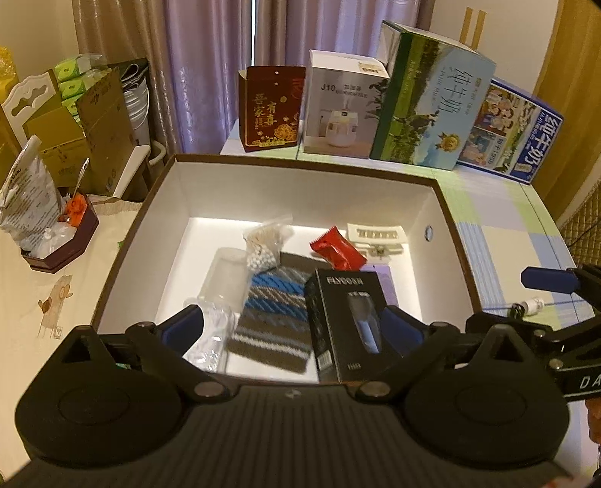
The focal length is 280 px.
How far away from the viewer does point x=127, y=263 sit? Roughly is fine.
about 9in
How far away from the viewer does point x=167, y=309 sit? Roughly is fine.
about 13in
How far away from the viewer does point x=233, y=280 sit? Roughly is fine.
about 13in
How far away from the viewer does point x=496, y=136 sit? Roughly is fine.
about 20in
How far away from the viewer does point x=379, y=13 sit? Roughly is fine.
about 39in
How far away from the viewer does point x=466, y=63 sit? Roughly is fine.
about 14in
